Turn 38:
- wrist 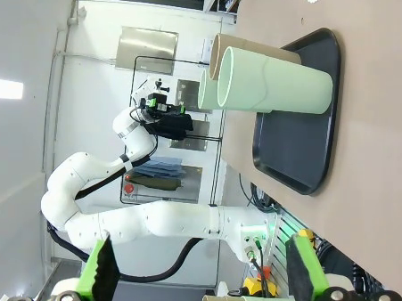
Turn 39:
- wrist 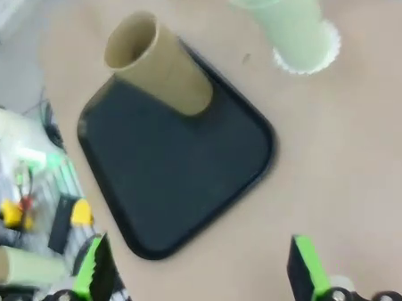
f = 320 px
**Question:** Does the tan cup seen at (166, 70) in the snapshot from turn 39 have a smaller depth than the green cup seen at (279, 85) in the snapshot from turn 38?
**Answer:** yes

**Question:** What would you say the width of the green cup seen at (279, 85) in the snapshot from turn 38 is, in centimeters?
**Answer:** 7.2

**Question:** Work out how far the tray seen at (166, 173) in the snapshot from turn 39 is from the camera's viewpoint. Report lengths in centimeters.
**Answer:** 46.6

